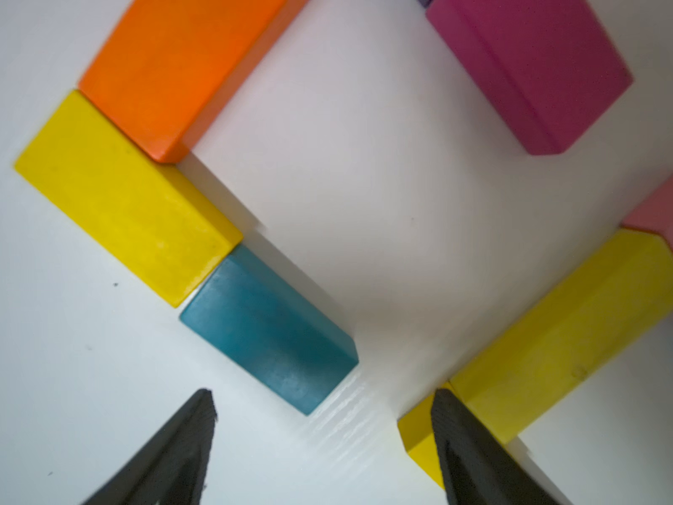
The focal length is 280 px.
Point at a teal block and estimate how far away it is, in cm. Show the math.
Pixel: (247, 312)
Edge pixels: (207, 279), (334, 388)
Span in pixels = √((334 − 207)² + (388 − 279)²) = 167 px
Physical span ≈ 5.8 cm
Distance from the camera = focal length × physical span / span in pixels = 280 × 5.8 / 167 = 9.7 cm
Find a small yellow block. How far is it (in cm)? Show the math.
Pixel: (130, 198)
Edge pixels: (93, 238), (158, 163)
Span in pixels = √((158 − 93)² + (238 − 163)²) = 99 px
Physical span ≈ 2.9 cm
Distance from the camera = focal length × physical span / span in pixels = 280 × 2.9 / 99 = 8.2 cm
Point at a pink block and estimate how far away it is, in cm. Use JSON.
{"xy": [539, 57], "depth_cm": 8.3}
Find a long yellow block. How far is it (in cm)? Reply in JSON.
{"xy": [629, 285], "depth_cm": 10.2}
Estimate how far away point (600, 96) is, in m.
0.087
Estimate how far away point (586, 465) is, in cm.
14.2
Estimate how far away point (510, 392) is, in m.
0.110
